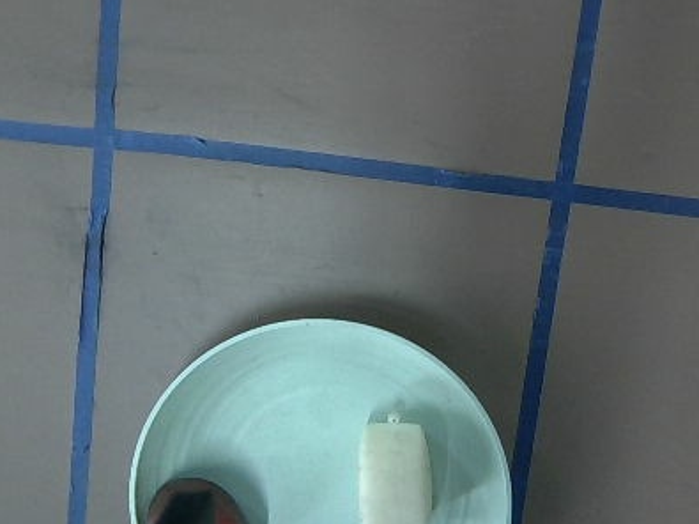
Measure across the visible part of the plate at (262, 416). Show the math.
True size ~ 19.6 cm
Edges: (131, 477), (508, 477)
Size in pixels = 508 - 131 = 377 px
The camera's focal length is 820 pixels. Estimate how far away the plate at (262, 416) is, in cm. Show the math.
Depth = focal length * true size / size in pixels = 820 * 19.6 / 377 = 42.6 cm
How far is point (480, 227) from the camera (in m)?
0.432
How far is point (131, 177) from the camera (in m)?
0.431
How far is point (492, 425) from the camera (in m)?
0.418
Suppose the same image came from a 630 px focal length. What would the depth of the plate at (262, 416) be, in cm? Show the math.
Depth = focal length * true size / size in pixels = 630 * 19.6 / 377 = 32.8 cm
